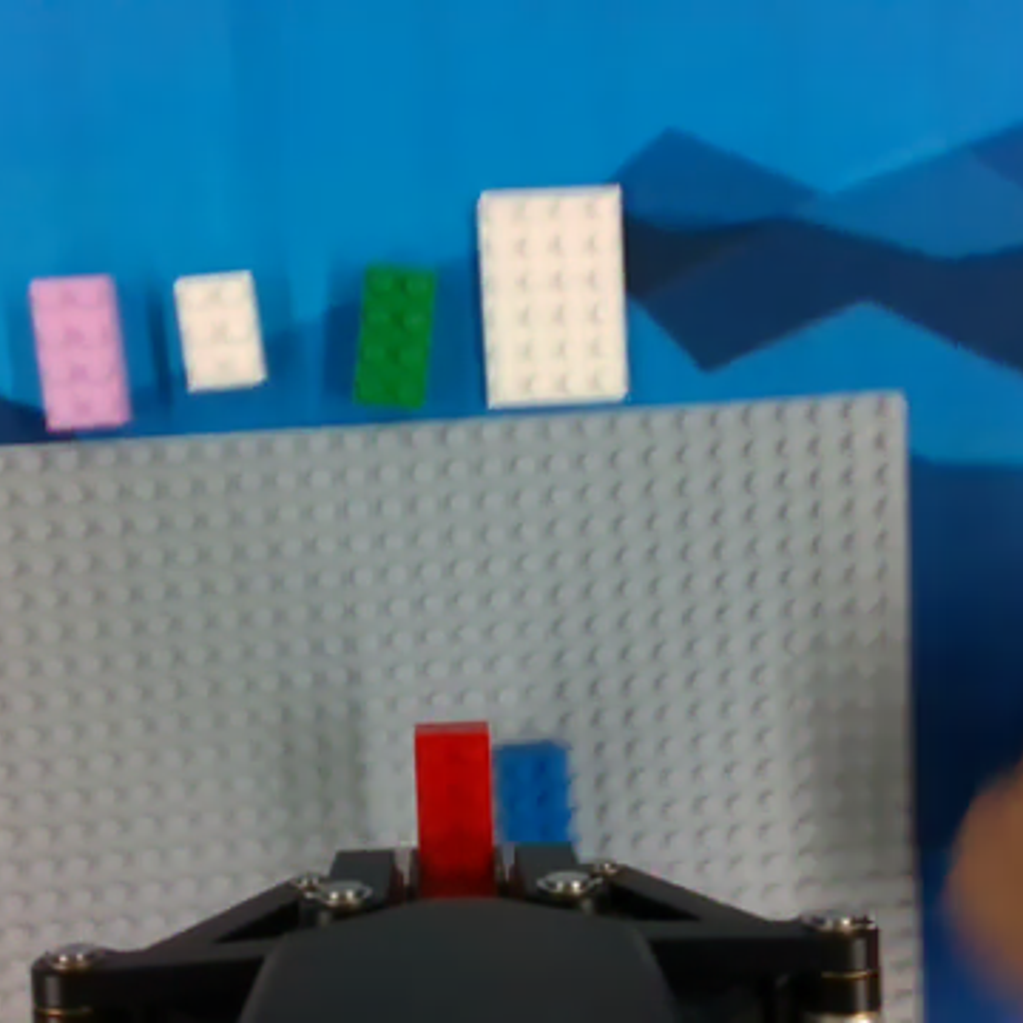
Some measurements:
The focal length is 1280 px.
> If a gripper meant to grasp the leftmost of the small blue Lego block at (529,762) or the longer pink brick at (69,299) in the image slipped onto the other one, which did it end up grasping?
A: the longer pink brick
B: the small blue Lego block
B: the small blue Lego block
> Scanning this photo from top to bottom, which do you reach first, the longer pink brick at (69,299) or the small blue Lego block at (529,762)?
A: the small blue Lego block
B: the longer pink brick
B: the longer pink brick
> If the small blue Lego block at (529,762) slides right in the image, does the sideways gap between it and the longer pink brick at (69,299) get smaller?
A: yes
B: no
B: no
